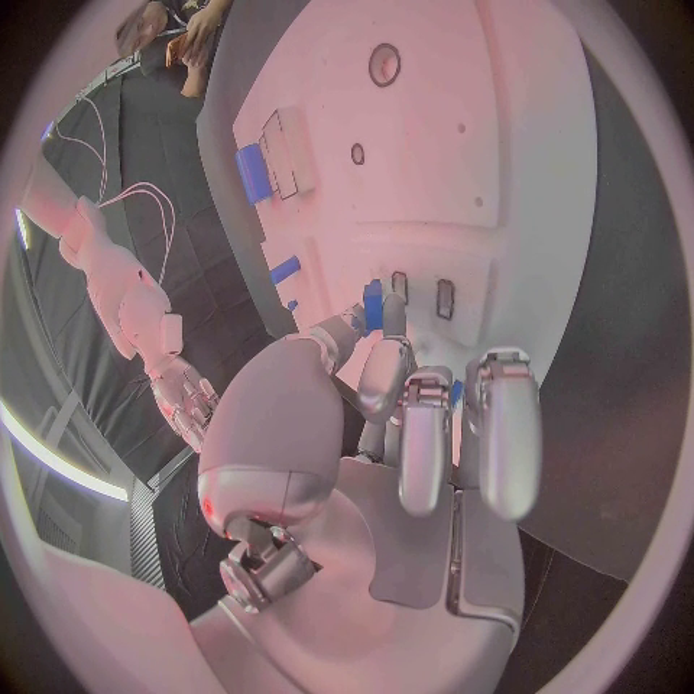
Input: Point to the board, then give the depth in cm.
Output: [477, 161], 6.3 cm
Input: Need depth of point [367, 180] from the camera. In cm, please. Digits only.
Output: 11.3
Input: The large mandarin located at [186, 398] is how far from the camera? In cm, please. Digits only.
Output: No large mandarin in view.
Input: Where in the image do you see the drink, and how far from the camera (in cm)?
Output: Not in the image.
